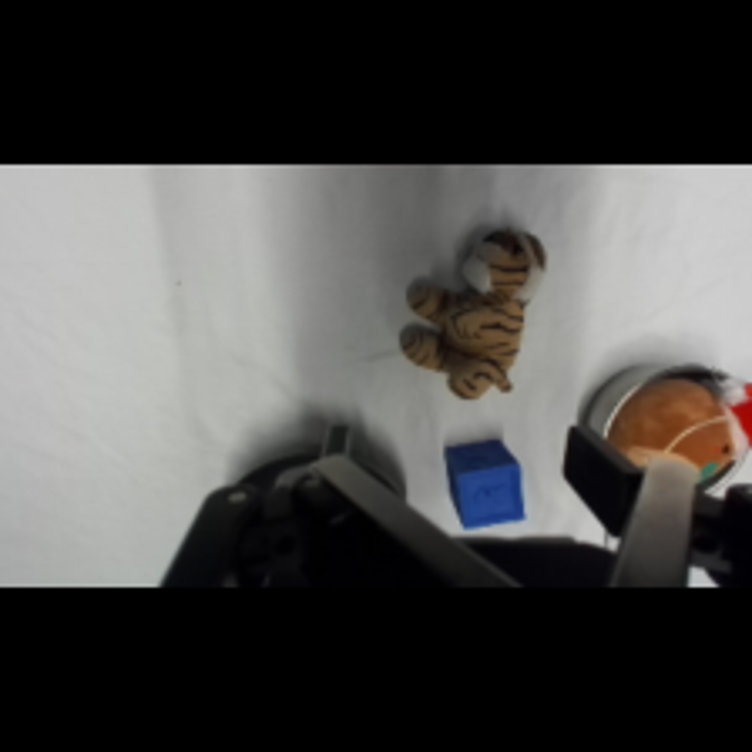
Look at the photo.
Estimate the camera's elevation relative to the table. The camera is at 0.356 m.
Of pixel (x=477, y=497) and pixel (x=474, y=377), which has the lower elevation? It's pixel (x=477, y=497).
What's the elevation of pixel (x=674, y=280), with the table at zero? Its height is 0.000 m.
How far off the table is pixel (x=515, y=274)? Its height is 0.054 m.
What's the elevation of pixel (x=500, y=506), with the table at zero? Its height is 0.048 m.
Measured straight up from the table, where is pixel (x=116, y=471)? It's 0.000 m up.
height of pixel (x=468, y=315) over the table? It's 0.063 m up.
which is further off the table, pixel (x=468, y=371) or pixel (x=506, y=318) It's pixel (x=468, y=371).
